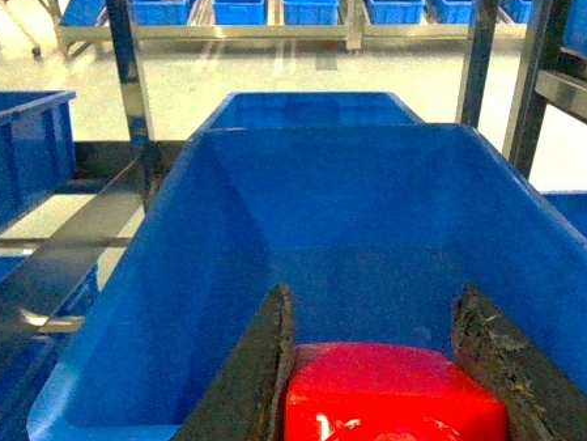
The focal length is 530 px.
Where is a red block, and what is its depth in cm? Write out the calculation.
Position in the image: (385, 414)
Edge pixels: (285, 412), (505, 412)
Size in the image = 505 - 285 = 220 px
True size ≈ 3.2 cm
Distance from the camera = focal length · true size / size in the image = 530 · 3.2 / 220 = 7.7 cm
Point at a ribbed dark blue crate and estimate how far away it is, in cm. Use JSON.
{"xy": [26, 149], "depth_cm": 84.7}
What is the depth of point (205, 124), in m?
0.797
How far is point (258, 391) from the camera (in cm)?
6.9
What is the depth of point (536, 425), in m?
0.066
